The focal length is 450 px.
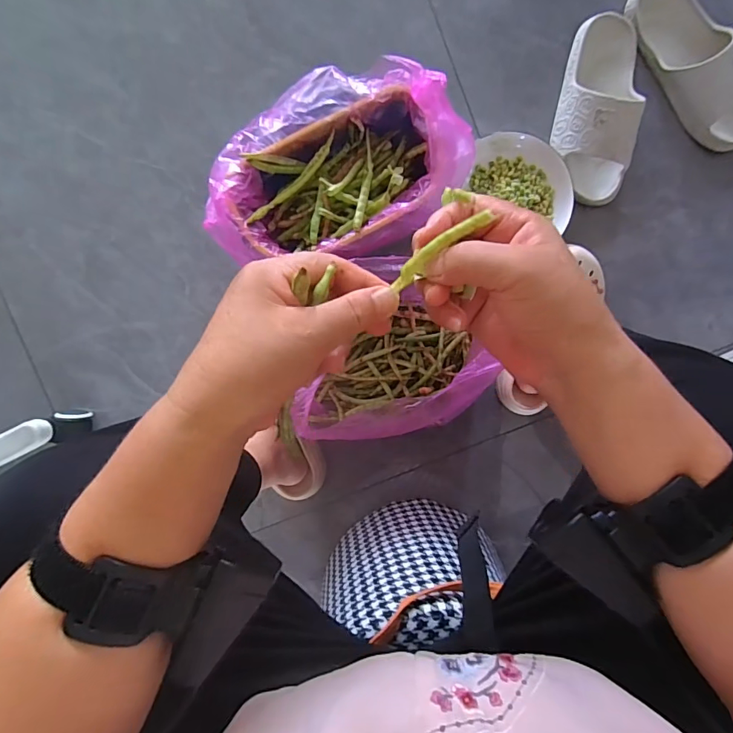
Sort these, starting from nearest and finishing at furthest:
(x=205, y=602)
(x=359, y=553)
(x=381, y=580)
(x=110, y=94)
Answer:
(x=205, y=602) < (x=381, y=580) < (x=359, y=553) < (x=110, y=94)

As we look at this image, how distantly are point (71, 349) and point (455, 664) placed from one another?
0.714 metres

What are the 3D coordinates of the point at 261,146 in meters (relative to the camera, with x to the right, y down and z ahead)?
(-0.118, -0.253, 0.516)

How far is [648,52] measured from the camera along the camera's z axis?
24.72 inches

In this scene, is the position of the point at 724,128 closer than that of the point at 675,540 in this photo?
No

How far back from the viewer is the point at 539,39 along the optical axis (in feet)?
2.104

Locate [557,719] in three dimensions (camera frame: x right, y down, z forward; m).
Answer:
(0.093, 0.170, 0.212)

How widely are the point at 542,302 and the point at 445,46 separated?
634mm

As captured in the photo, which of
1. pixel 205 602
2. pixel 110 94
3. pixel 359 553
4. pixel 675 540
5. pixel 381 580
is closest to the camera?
pixel 675 540

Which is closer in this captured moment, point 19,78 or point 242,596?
point 242,596

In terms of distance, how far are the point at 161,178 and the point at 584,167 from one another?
0.638 metres

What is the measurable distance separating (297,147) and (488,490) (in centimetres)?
55.1

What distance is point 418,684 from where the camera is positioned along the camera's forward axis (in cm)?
23.1

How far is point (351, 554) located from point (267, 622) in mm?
297

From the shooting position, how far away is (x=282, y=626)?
0.344 m

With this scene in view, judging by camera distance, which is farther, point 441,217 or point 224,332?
point 441,217

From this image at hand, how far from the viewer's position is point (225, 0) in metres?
0.658

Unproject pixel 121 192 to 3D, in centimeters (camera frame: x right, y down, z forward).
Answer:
(-36.6, -26.2, 69.5)

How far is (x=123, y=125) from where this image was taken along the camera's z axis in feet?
2.213

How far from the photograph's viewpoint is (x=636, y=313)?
66.2 centimetres

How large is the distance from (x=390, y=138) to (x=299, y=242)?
17.2 centimetres

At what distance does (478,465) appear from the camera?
0.694 m

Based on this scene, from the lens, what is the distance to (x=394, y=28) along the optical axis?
651 mm
